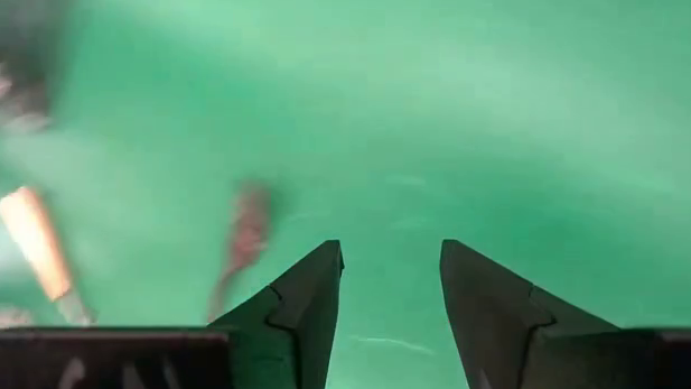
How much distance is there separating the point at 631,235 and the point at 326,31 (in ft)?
0.632

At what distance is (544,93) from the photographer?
0.171 metres

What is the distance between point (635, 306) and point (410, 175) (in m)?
0.121

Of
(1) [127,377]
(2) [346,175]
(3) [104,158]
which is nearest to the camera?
(1) [127,377]

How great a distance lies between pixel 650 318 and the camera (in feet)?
0.517

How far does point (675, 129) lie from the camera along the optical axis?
5.92 inches

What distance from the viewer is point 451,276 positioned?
0.301 ft

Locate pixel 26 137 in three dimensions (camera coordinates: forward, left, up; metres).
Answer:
(0.372, 0.324, 0.058)

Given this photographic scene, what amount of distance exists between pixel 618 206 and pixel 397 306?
122 mm

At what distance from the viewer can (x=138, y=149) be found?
0.984 ft

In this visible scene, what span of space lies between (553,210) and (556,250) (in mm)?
20

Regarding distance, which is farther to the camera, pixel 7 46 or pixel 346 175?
pixel 7 46

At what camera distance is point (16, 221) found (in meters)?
0.378

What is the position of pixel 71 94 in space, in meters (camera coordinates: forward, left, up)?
(0.336, 0.253, 0.092)

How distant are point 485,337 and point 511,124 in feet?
0.439

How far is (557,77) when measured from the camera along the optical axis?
169mm

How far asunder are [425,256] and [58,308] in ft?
1.244

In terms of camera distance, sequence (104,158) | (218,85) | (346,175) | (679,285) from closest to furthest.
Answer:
1. (679,285)
2. (346,175)
3. (218,85)
4. (104,158)

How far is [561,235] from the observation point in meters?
0.171

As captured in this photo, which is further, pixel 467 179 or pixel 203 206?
pixel 203 206

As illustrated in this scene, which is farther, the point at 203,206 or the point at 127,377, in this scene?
the point at 203,206

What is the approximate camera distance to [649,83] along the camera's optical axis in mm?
154

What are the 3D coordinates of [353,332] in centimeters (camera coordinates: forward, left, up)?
(22.4, -0.5, -8.5)
